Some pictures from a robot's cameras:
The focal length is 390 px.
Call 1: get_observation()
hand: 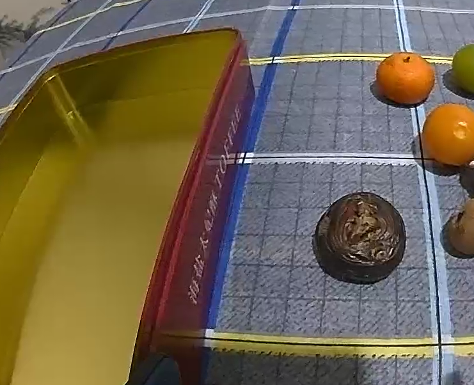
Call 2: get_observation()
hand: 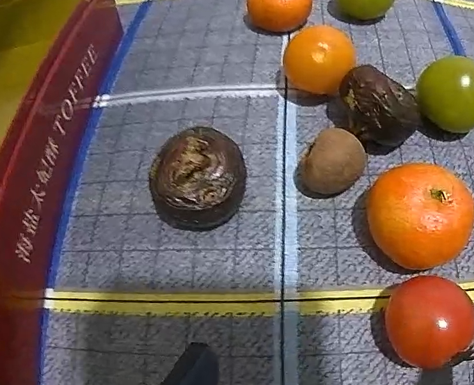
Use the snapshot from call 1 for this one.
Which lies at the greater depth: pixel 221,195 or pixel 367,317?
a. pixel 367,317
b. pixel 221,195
b. pixel 221,195
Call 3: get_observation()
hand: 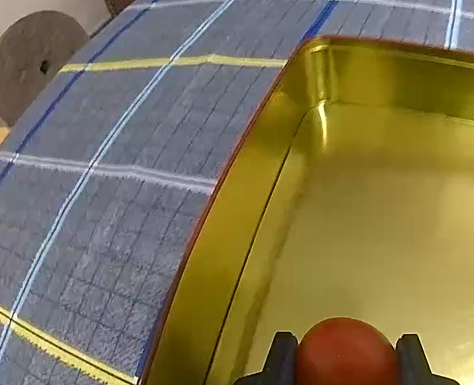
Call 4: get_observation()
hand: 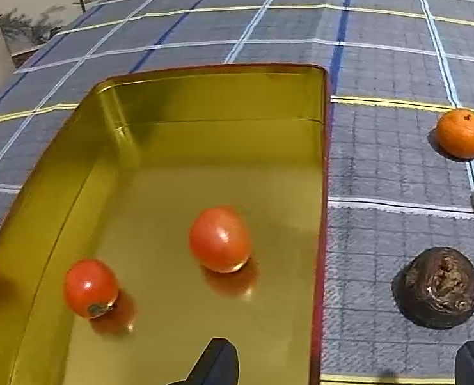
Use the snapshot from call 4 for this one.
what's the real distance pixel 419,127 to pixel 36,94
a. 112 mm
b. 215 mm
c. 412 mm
c. 412 mm
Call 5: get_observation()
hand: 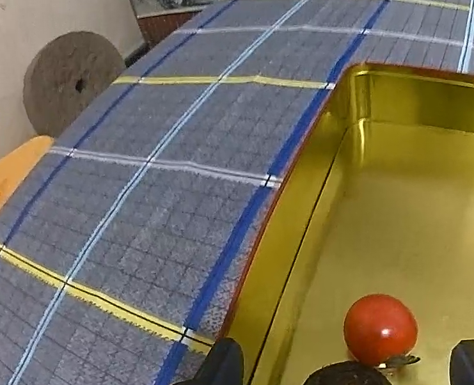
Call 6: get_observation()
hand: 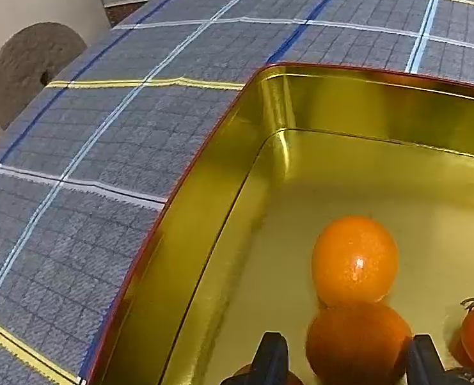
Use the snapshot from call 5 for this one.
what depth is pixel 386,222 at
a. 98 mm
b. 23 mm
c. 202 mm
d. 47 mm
c. 202 mm
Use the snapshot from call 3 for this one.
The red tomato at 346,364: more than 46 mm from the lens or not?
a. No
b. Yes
b. Yes
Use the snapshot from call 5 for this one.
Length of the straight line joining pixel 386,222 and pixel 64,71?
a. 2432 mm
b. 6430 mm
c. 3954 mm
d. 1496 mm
d. 1496 mm
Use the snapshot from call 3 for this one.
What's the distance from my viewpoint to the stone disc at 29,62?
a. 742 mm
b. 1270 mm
b. 1270 mm
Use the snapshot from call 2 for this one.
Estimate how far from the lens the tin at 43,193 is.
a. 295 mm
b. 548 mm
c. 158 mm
c. 158 mm
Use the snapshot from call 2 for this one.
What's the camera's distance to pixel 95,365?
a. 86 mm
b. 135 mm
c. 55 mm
b. 135 mm
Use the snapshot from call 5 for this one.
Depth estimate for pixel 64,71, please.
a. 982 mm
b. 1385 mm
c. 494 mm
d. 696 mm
b. 1385 mm
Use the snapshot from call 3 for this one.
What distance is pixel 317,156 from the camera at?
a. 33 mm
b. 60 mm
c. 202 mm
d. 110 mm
c. 202 mm
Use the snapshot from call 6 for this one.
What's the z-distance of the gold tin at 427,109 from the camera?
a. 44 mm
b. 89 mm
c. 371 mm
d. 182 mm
d. 182 mm
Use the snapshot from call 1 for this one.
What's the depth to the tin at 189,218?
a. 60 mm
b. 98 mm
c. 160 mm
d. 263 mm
c. 160 mm
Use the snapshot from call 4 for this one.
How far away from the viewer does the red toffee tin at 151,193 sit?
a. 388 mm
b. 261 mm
b. 261 mm
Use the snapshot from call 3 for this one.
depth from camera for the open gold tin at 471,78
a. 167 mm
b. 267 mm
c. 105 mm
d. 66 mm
a. 167 mm
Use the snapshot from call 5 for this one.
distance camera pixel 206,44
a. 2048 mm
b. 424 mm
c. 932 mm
b. 424 mm
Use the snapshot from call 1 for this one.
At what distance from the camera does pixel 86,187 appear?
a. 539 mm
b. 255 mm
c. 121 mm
b. 255 mm
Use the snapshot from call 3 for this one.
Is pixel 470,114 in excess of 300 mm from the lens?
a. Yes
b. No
b. No
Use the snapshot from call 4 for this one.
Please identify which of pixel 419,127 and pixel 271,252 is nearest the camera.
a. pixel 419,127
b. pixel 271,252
b. pixel 271,252
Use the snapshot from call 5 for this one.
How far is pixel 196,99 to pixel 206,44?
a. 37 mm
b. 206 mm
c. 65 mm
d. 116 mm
d. 116 mm
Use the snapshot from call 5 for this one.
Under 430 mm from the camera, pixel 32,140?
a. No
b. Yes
a. No
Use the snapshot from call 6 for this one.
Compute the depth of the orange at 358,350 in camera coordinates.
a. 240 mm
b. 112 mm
b. 112 mm
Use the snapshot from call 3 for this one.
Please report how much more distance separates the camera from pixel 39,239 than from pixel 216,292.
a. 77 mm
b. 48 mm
a. 77 mm
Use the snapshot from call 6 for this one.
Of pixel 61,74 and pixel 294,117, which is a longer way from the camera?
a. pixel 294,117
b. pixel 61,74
b. pixel 61,74
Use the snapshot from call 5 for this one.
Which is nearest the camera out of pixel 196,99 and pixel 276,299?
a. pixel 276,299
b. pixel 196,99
a. pixel 276,299
